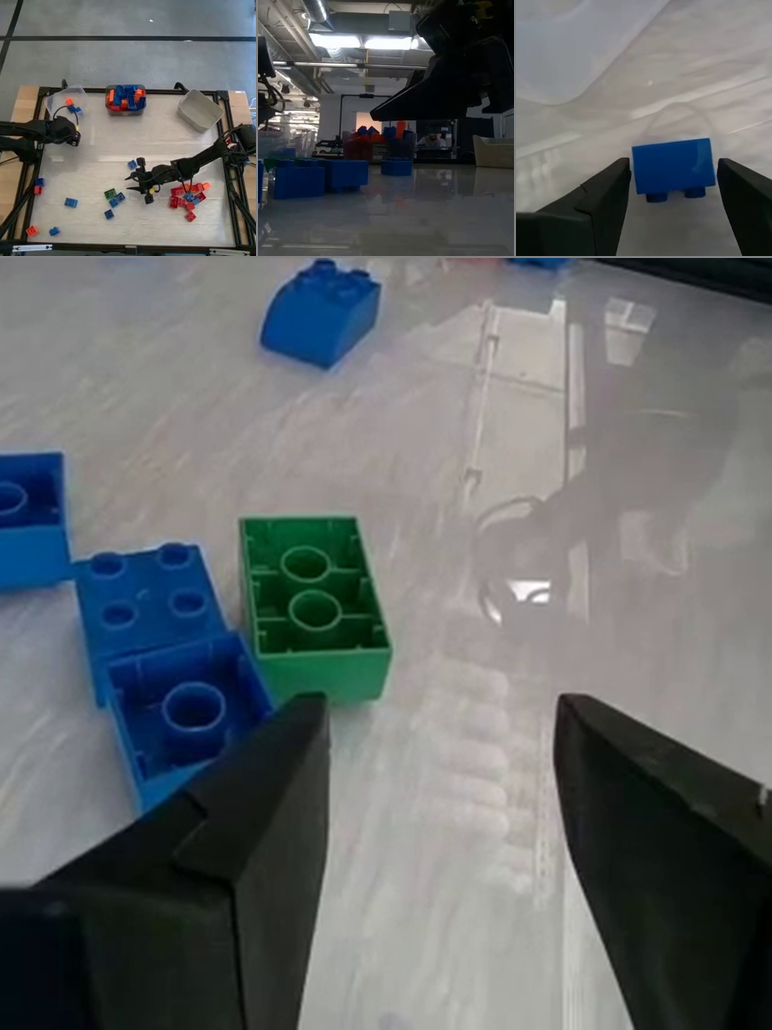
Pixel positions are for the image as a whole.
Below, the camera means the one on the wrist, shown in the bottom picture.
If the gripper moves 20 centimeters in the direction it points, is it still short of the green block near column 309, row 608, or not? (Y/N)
N
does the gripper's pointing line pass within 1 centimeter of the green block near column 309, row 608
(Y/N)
N
